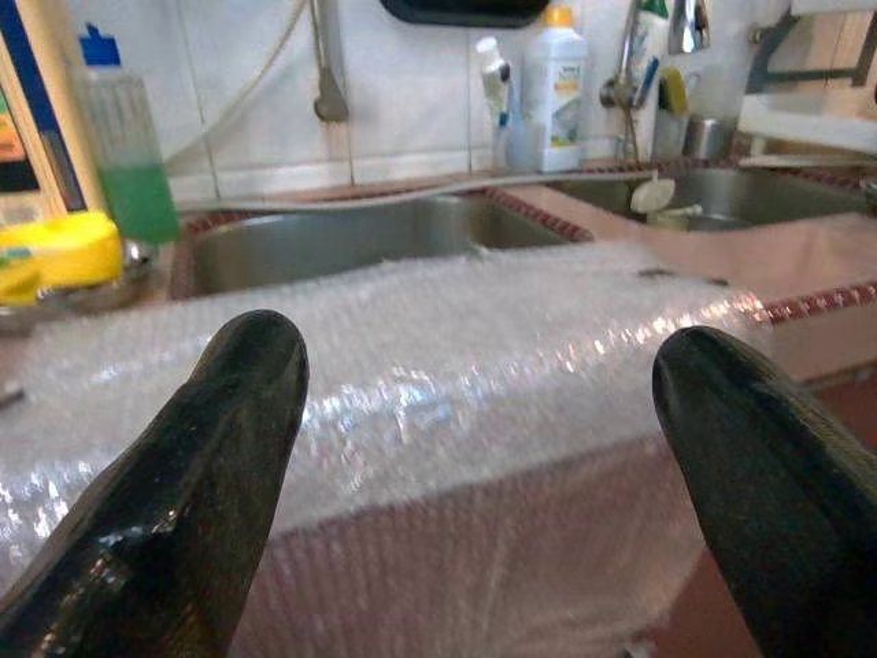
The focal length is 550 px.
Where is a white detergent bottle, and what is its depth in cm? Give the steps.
Pixel: (555, 55)
Opposite edges: (524, 87), (581, 91)
Size in the image = sqrt((581 - 524)**2 + (91 - 87)**2) = 57 px
Actual size ~ 8.7 cm
Depth = focal length * actual size / size in the image = 550 * 8.7 / 57 = 83.9 cm
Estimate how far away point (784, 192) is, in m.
0.868
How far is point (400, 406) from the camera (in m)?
0.307
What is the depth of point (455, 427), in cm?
31.9
